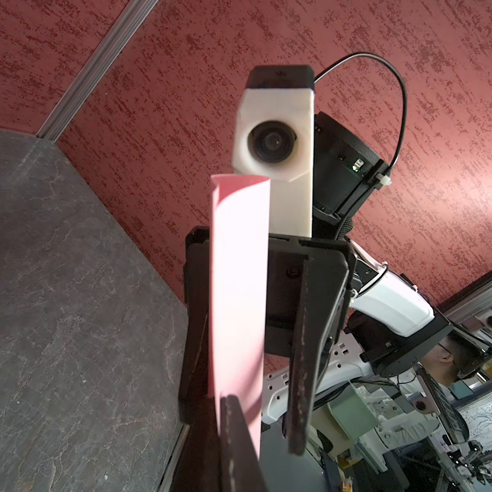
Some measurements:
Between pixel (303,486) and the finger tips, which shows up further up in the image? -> the finger tips
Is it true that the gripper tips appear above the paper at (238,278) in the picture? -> no
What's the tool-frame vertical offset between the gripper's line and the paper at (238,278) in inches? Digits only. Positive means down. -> -1.7
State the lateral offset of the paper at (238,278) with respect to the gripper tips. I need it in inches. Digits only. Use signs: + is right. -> +0.2
